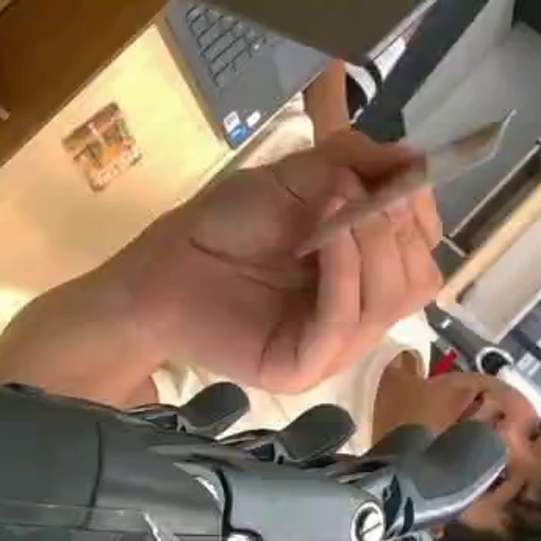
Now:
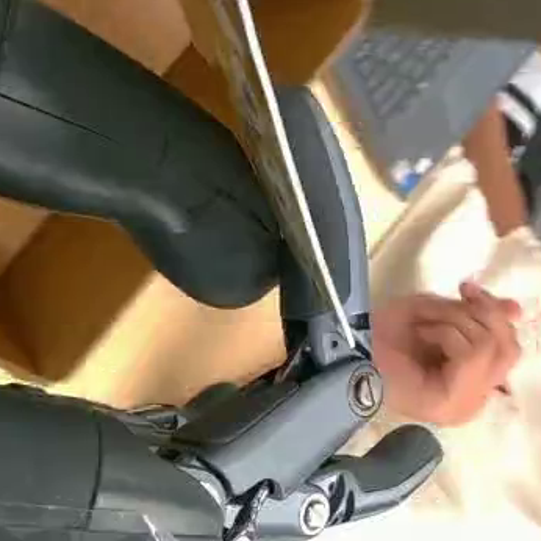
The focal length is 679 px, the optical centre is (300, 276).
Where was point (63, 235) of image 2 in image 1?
out of view
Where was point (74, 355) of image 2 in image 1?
out of view
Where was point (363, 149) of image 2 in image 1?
[197, 97]
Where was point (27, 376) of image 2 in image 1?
out of view
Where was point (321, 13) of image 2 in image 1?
out of view
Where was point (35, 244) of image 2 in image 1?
out of view
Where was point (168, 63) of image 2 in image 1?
out of view
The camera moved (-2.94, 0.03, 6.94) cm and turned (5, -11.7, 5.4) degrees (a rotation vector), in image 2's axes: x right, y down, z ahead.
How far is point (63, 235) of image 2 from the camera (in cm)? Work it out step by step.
Match in image 1: out of view, so can't triangulate
Estimated depth: about 26.8 cm
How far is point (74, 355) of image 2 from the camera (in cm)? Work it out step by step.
Match in image 1: out of view, so can't triangulate
Estimated depth: about 24.7 cm
